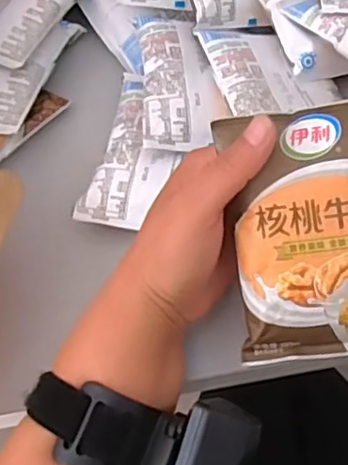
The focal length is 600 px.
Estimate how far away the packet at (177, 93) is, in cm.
41.4
